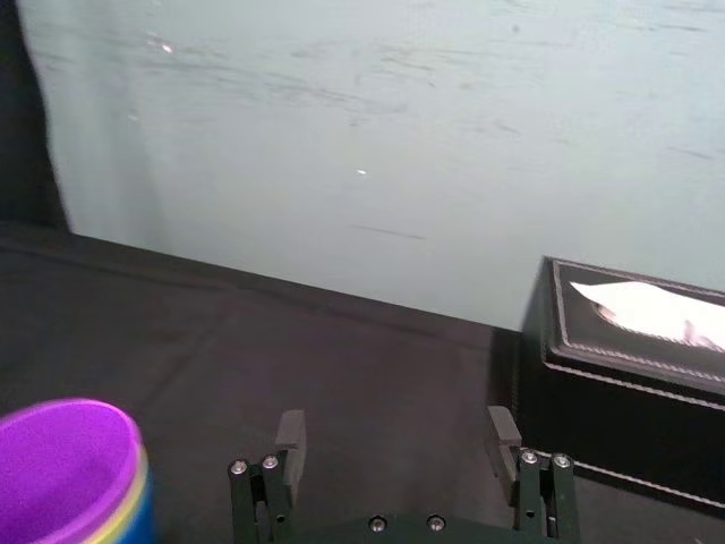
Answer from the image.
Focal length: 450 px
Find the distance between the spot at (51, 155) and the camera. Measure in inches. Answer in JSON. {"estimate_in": 26.3}
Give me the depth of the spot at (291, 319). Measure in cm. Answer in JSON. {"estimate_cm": 41.6}
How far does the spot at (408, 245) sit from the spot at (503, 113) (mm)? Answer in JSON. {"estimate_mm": 235}
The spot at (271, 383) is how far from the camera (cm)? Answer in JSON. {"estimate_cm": 34.6}
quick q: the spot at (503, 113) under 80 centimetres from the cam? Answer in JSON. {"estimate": true}
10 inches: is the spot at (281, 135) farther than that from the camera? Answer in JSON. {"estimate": true}
